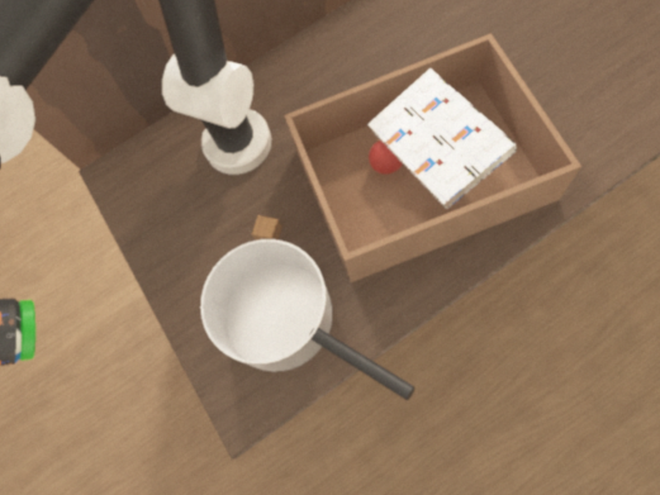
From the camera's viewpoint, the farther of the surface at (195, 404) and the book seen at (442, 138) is the surface at (195, 404).
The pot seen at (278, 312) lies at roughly 36 inches from the camera.
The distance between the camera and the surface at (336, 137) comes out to 40 inches.
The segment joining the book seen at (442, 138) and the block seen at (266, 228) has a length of 14 inches.
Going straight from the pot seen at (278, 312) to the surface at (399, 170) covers 14 inches.
